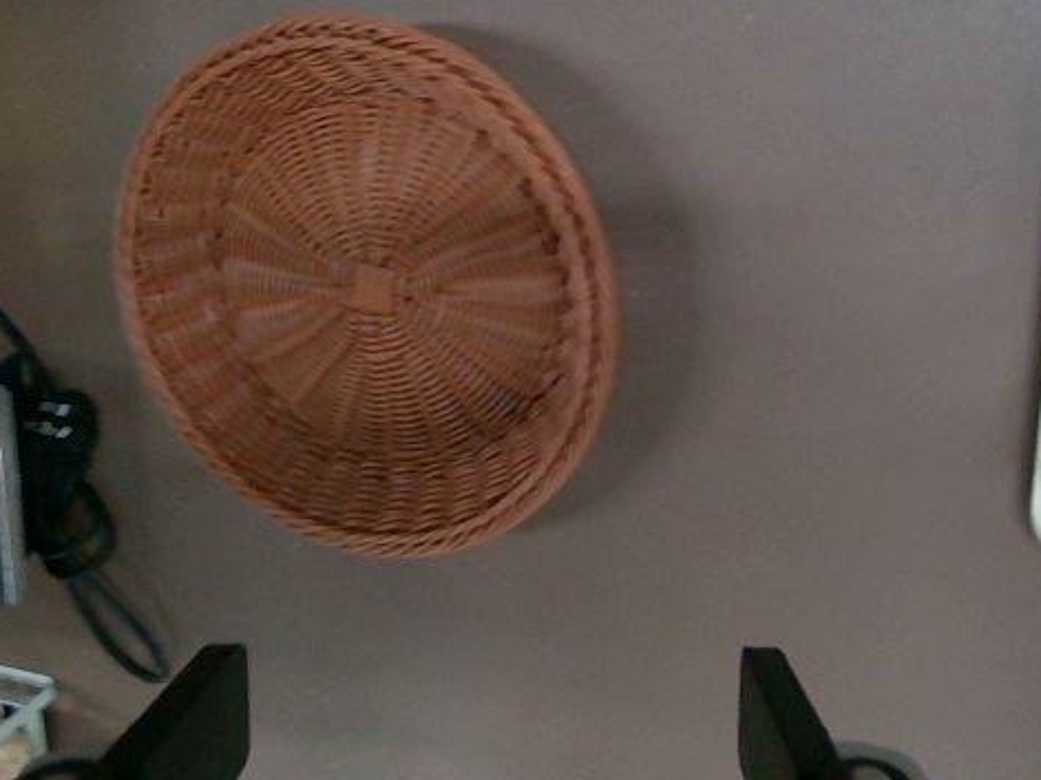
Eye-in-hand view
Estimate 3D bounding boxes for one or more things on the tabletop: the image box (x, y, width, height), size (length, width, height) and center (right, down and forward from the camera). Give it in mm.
1. brown wicker basket: [117, 15, 500, 540], [281, 278, 59], [-82, -54, 480] mm

